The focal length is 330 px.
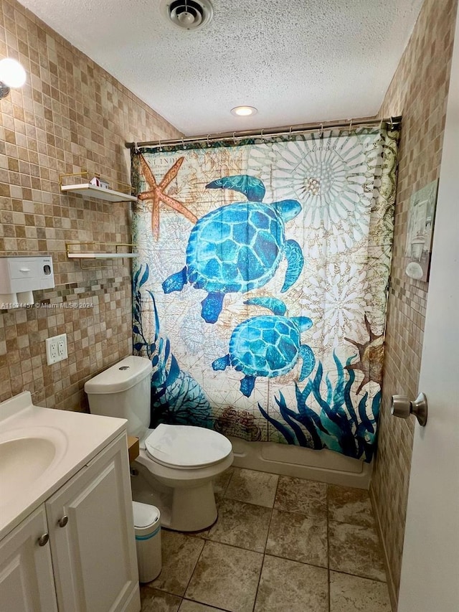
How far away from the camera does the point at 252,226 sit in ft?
6.07

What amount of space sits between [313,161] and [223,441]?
1.57m

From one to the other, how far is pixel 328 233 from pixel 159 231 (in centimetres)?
98

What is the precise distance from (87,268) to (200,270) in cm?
62

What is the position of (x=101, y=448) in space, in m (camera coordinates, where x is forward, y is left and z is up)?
(1.11, 0.43, -0.48)

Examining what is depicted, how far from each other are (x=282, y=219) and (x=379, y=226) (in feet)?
1.63

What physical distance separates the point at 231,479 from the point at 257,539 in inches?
17.9

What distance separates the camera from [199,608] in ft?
4.55

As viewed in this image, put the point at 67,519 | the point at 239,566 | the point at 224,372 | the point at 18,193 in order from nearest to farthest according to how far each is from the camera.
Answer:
the point at 67,519, the point at 18,193, the point at 239,566, the point at 224,372

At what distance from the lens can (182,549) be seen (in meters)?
1.65

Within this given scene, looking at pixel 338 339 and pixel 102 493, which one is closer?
pixel 102 493

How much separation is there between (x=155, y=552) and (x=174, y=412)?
810mm

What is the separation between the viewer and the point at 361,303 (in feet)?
5.88

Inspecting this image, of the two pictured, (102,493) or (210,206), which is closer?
(102,493)

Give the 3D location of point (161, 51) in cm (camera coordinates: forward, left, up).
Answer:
(158, 32, 122)

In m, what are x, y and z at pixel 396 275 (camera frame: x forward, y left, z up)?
(1.62, -0.82, 0.15)

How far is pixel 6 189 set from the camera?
125cm

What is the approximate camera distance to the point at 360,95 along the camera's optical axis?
2.06m

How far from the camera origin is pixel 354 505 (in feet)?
6.30

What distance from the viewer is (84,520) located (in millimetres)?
1030

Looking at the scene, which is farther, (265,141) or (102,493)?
(265,141)

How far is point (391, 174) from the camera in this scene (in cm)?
165

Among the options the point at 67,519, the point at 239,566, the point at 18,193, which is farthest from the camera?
the point at 239,566
